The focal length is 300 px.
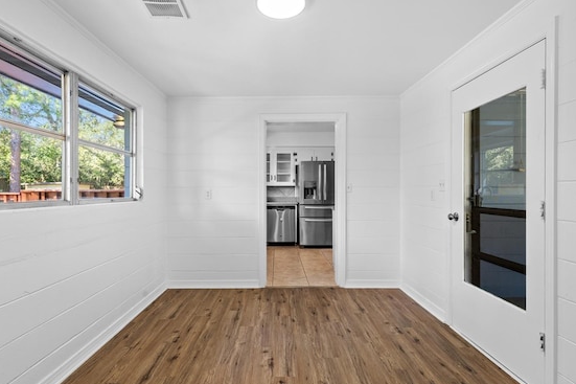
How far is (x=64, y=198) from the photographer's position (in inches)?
80.0

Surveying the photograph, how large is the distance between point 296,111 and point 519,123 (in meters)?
2.29

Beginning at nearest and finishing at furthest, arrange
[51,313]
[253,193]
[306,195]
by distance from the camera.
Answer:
[51,313] → [253,193] → [306,195]

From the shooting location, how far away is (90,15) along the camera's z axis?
196 cm

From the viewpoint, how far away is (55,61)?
1.91 meters

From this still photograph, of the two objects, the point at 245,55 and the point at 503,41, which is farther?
the point at 245,55

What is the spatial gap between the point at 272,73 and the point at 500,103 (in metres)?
1.94

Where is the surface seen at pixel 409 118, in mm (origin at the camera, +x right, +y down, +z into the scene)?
(1420, -858, 3527)

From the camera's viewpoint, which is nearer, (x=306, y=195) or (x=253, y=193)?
(x=253, y=193)

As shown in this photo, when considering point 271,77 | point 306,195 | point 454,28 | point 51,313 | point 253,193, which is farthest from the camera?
point 306,195

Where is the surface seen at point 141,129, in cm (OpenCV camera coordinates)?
(-154, -66, 307)

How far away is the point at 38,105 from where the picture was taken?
1.83 metres

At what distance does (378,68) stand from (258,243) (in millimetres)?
2352

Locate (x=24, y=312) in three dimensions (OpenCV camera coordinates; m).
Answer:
(-1.47, 0.67, 1.59)

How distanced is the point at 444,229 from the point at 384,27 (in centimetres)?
180

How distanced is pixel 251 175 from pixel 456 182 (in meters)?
2.22

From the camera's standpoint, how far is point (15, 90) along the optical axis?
5.44ft

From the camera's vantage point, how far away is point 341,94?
3664 mm

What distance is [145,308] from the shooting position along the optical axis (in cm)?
300

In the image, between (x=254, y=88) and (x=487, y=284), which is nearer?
(x=487, y=284)

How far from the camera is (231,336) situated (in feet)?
8.00

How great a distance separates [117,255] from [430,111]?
129 inches

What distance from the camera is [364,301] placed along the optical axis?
128 inches
